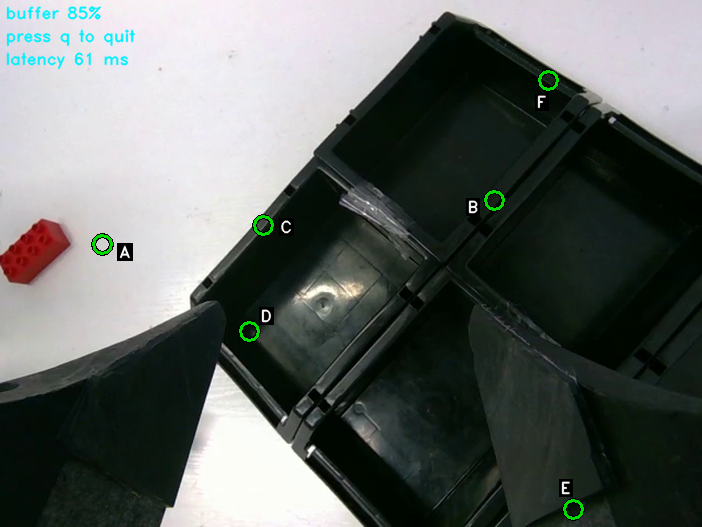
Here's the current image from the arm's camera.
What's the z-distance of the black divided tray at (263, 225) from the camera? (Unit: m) 0.305
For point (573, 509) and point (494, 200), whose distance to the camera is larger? point (494, 200)
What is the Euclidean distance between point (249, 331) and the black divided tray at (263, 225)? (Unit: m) 0.114
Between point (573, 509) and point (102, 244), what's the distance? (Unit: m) 0.462
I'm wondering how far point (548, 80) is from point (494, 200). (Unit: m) 0.119
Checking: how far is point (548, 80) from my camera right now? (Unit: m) 0.314
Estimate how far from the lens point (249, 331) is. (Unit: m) 0.374
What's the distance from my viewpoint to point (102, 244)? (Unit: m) 0.427
